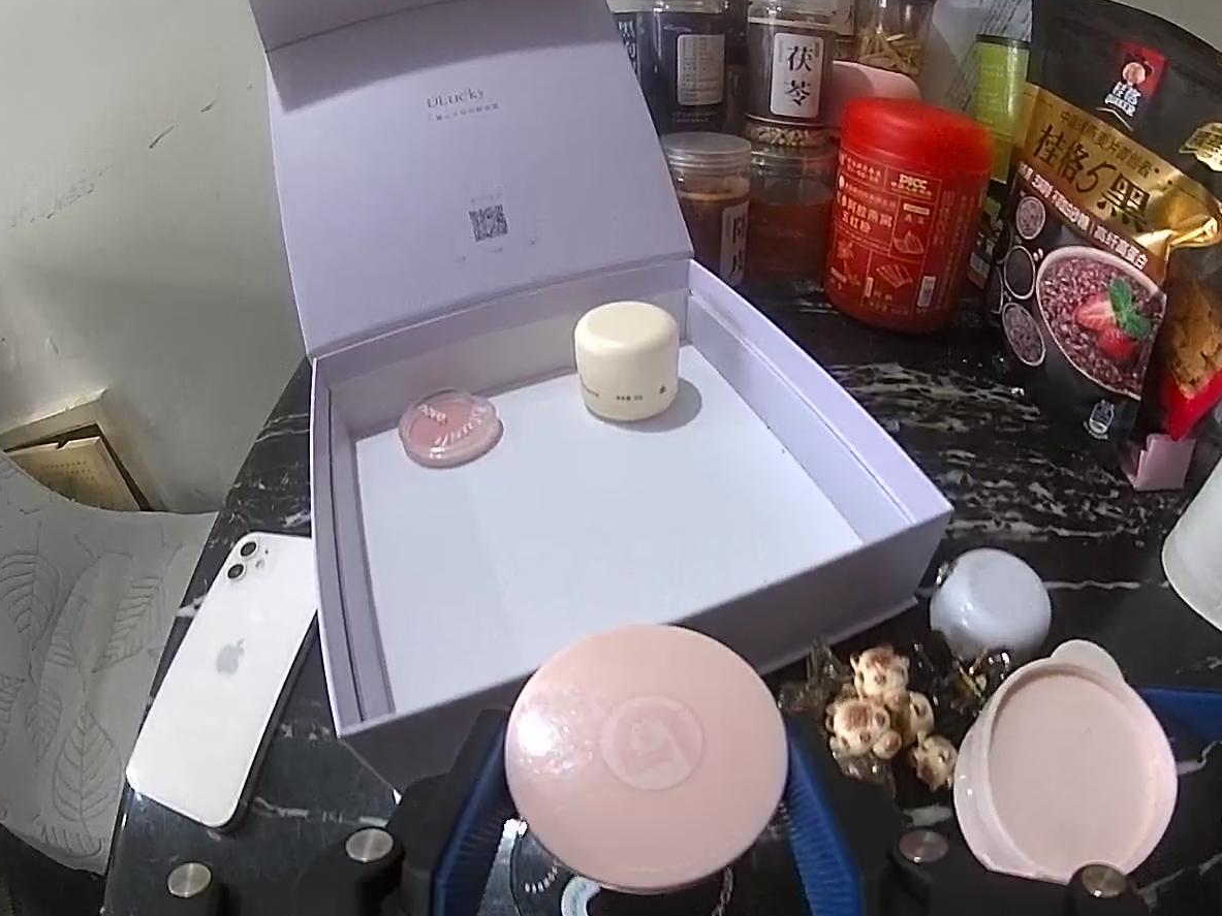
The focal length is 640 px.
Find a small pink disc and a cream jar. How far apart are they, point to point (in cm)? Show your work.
Small pink disc: pixel (450, 430), depth ≈ 31.6 cm
Cream jar: pixel (627, 361), depth ≈ 30.1 cm
Gap across the image ≈ 9.7 cm
Depth gap = 31.6 − 30.1 = 1.5 cm
Total distance = √(gap across the image² + depth gap²) = √(9.7² + 1.5²) = 9.8 cm
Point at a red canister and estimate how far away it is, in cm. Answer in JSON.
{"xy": [908, 199], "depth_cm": 32.1}
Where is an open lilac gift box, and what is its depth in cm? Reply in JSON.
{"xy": [617, 536], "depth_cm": 28.2}
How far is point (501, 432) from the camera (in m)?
0.33
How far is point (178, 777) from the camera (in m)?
0.20
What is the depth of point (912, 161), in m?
0.30
